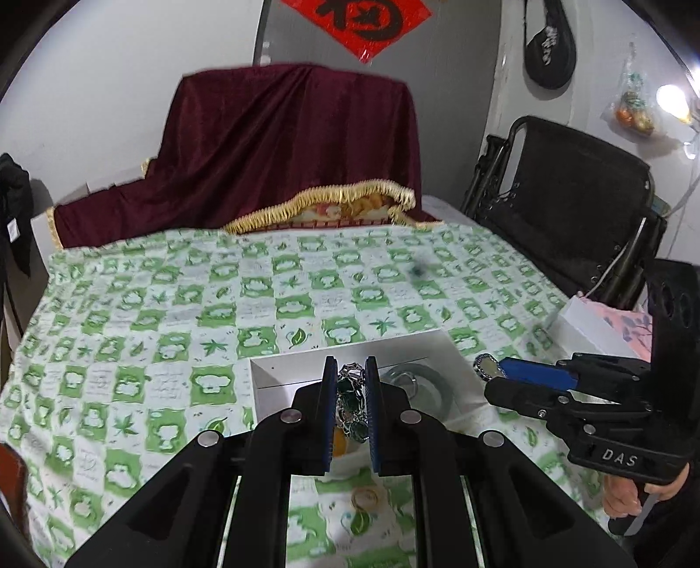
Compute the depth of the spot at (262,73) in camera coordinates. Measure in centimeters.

It's 28.9 centimeters away.

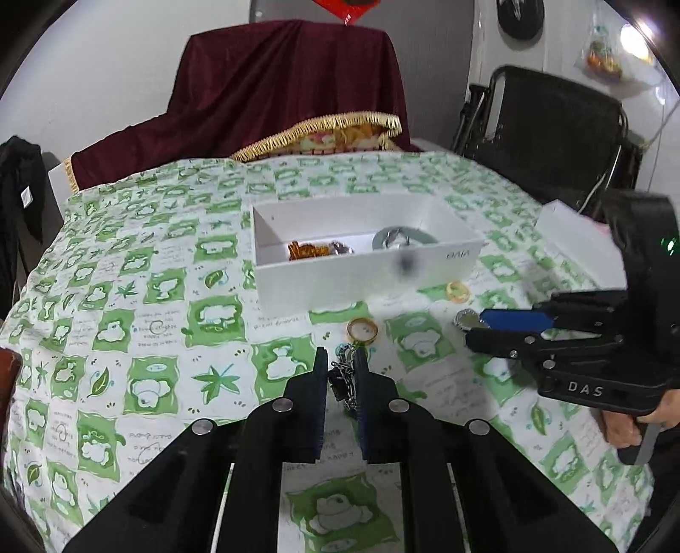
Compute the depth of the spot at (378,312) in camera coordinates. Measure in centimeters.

It's 19.1 centimeters away.

